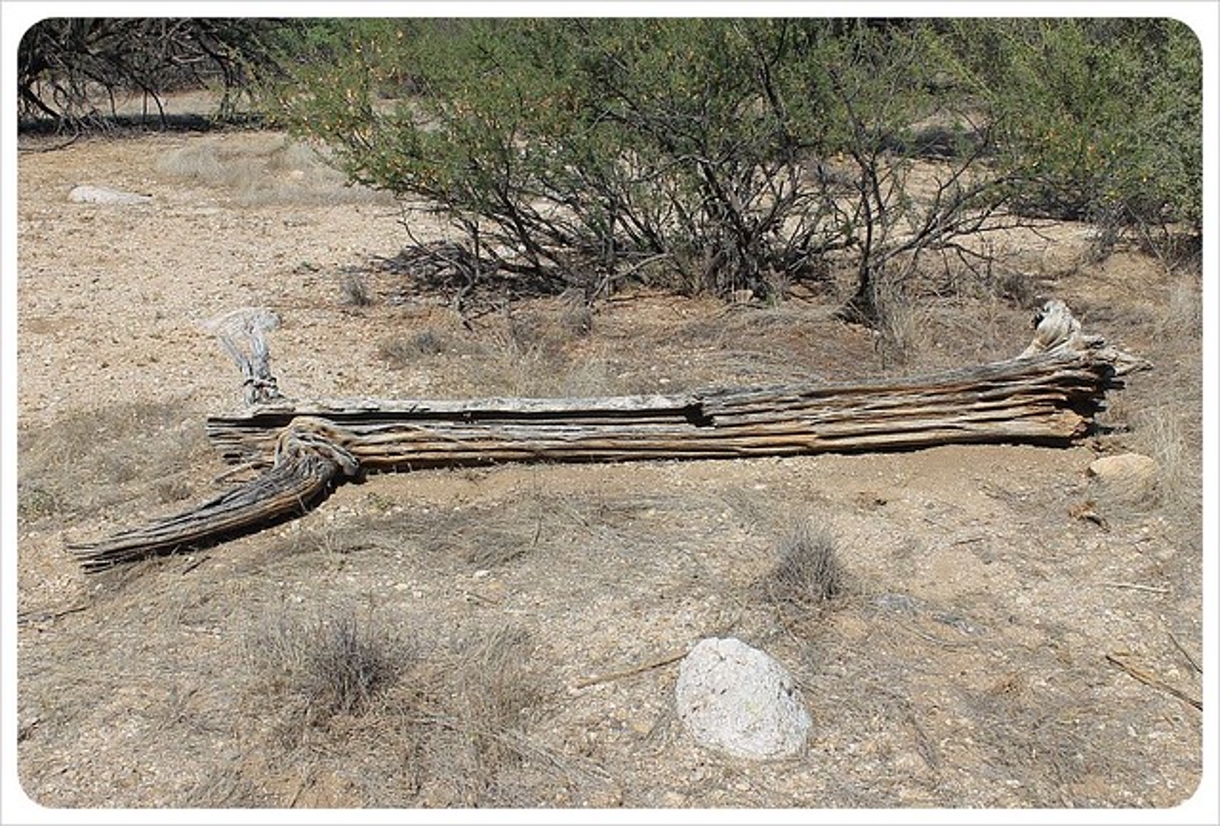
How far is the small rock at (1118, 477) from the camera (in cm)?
487.9
